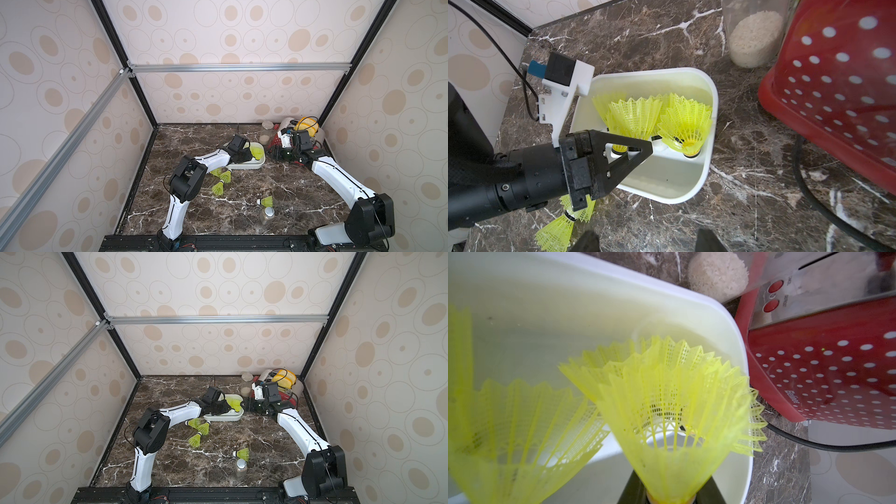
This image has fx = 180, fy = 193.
(1) Determine whether the red dotted toaster located at (852, 87) is positioned to the right of the gripper in the frame. Yes or no?
Solution: Yes.
(2) Determine whether the box located at (697, 187) is positioned to the right of the gripper in the frame. Yes or no?
Solution: Yes.
(3) Please report the distance between the lens and the red dotted toaster located at (852, 87). (Unit: cm) Just the number.
Solution: 11.4
